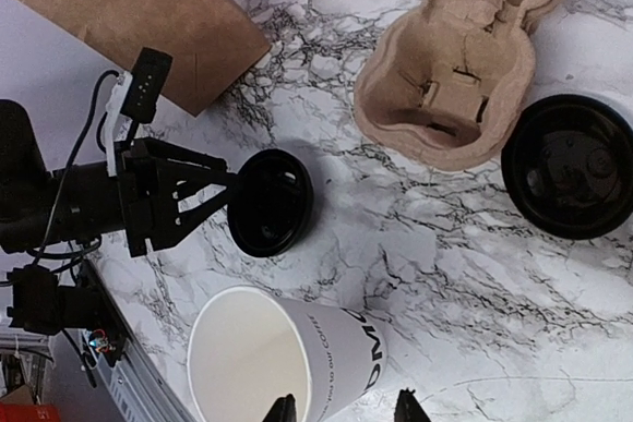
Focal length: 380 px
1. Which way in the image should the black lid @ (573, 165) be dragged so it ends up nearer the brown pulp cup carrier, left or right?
left
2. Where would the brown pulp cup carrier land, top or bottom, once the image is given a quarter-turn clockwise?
bottom
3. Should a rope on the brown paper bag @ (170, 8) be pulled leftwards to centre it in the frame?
no
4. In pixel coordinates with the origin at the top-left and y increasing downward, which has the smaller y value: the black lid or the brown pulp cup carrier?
the brown pulp cup carrier
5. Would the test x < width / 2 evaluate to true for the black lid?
no
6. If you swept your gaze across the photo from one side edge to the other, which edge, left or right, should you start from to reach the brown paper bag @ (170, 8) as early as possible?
left
